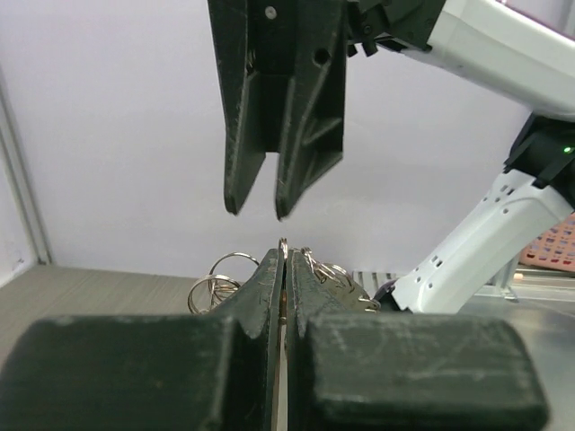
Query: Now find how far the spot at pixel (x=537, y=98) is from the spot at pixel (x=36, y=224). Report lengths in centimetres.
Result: 93.8 cm.
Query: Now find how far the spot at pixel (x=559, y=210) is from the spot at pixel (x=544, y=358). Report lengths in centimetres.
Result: 31.9 cm.
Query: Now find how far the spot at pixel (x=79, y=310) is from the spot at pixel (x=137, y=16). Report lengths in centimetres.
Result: 53.6 cm.
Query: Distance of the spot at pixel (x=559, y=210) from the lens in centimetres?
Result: 34.0 cm.
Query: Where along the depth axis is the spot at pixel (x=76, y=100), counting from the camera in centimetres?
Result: 68.1 cm.
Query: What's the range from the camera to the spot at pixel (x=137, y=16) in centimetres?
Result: 61.1 cm.
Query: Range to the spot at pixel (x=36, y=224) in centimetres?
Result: 79.4 cm.
